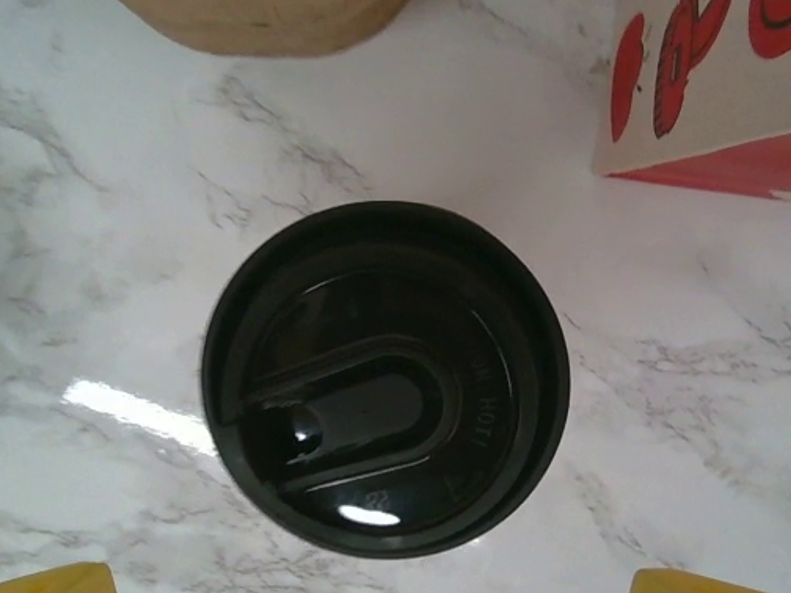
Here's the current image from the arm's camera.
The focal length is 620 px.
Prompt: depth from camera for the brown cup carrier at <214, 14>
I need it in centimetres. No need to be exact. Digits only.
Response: 17

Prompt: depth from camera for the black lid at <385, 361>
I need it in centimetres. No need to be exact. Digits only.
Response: 13

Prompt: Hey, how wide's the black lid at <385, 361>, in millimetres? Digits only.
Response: 84

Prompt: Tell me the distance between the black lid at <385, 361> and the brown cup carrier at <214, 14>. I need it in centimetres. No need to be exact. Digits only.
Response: 12

